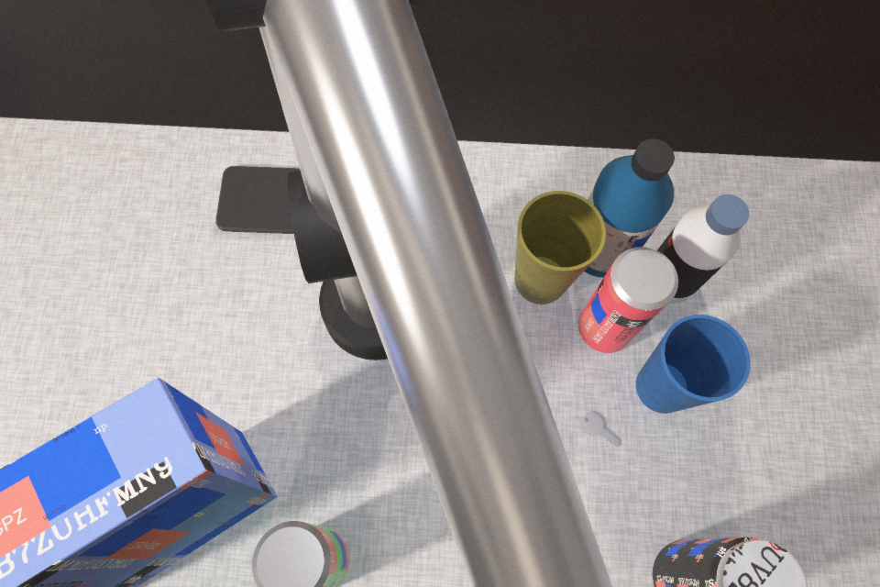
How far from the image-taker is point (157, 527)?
459mm

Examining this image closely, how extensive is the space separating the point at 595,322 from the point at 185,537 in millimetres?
375

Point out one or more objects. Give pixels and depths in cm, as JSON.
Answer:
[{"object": "cup", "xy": [556, 243], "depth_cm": 66.5}, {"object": "can", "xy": [300, 557], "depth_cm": 47.2}]

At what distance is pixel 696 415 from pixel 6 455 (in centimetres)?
62.0

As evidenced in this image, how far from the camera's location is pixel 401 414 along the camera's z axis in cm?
64.1

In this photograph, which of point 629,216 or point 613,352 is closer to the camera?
point 629,216

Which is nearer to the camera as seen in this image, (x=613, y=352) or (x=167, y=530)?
(x=167, y=530)

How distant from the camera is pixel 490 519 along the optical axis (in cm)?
28.8

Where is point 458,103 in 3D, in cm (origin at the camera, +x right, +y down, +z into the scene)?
(4.3, -43.1, 159.2)

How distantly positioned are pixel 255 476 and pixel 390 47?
1.306 feet

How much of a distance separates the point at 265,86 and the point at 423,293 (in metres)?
1.453

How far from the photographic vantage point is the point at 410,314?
0.281 m

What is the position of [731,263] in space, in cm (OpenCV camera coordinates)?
(29.0, -3.0, 70.0)

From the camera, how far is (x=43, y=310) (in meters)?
0.668

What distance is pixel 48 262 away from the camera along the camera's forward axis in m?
0.685

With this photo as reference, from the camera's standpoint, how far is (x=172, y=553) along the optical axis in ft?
1.824

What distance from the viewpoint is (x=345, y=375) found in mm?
652

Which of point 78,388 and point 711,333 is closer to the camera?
point 711,333
